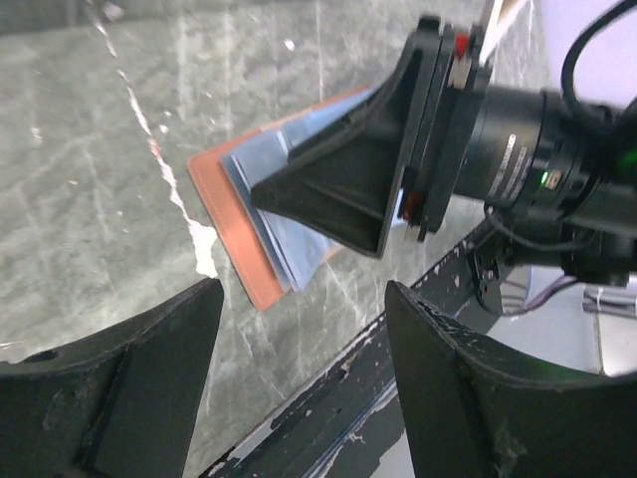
(1) Looking at this photo, what's the depth of point (x=63, y=83)? Roughly is fine. Write numbers in words.
Solution: One hundred eighty-three millimetres
(2) Which is closer: point (x=266, y=301), point (x=98, y=295)?
Solution: Point (x=98, y=295)
(3) i need the depth for point (x=497, y=376)
Roughly is fine. Write numbers in words.
Solution: Sixty-one millimetres
(4) What distance is point (x=310, y=284) from the camera at? Roughly is fine. Write numbers in words.
Solution: Two hundred eighty-six millimetres
(5) What's the depth of point (x=425, y=388) in this frame? Roughly is fine. Write numbers in words.
Solution: Ninety-four millimetres
(6) Point (x=146, y=242) is how far from the camera? Roughly is fine. Write numbers in words.
Solution: Two hundred ten millimetres
